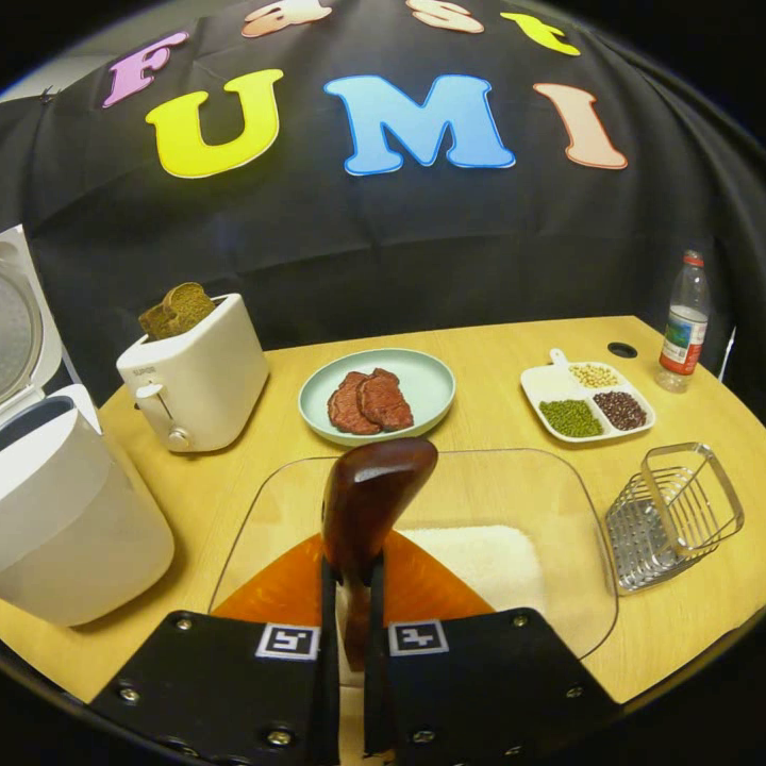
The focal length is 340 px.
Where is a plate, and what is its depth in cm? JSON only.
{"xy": [425, 376], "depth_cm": 49.0}
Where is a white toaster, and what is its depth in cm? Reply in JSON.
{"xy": [193, 373], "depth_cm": 36.5}
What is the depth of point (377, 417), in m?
0.419
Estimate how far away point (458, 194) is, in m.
0.541
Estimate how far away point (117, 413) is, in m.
0.604
